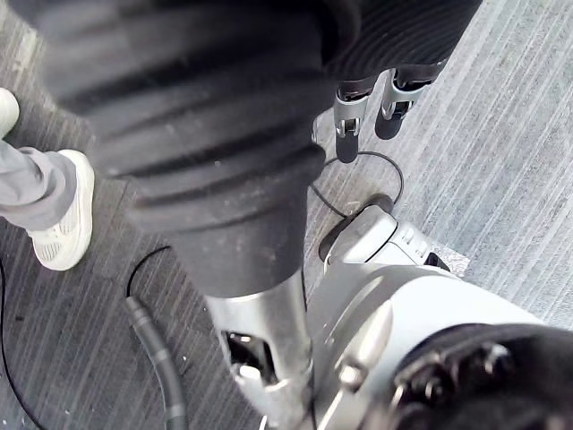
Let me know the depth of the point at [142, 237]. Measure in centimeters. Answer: 67.3 cm.
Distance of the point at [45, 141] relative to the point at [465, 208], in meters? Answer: Just about 1.005 m.
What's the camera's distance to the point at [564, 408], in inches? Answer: Approximately 2.3 in.
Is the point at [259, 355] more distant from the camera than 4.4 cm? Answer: yes
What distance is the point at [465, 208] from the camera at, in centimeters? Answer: About 59.9 cm.
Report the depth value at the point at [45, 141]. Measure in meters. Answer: The depth is 0.663 m.
